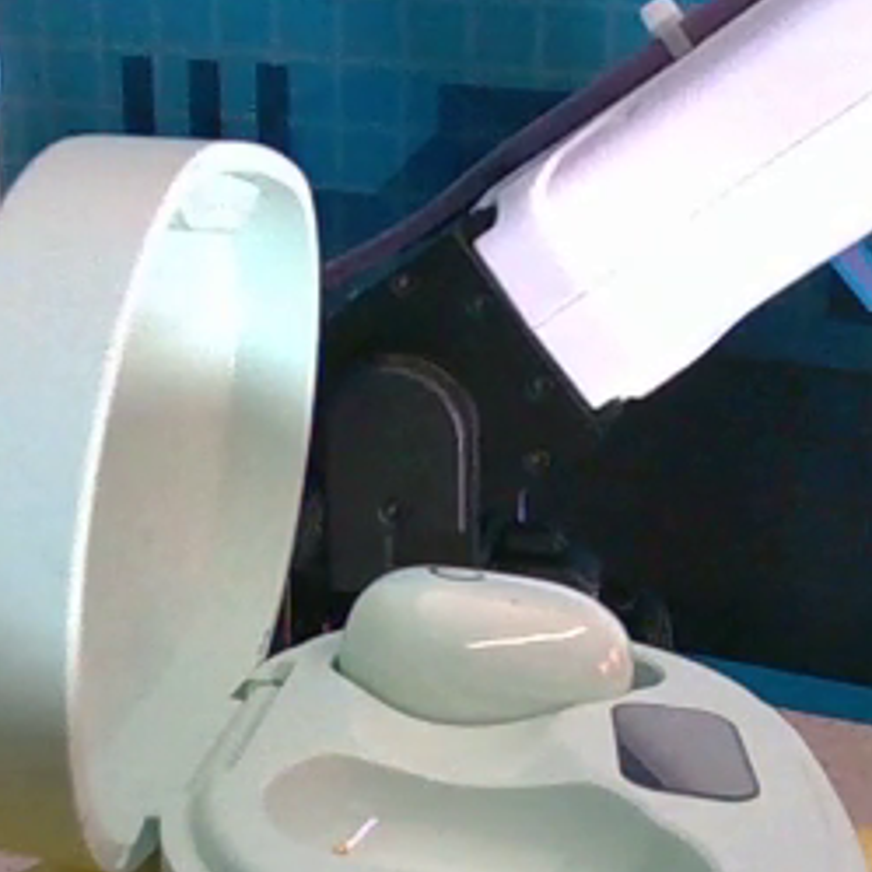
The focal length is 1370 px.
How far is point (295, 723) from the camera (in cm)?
8.3
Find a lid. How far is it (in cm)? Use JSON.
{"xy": [40, 443], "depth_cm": 5.5}
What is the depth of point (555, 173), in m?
0.29
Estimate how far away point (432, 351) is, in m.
0.30
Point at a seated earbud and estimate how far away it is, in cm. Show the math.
Pixel: (467, 649)
Endpoints: (341, 646), (628, 646)
Apparent size = 628 − 341 = 287 px
Physical size ≈ 2.0 cm
Depth = focal length × physical size ÷ apparent size = 1370 × 2.0 ÷ 287 = 9.5 cm
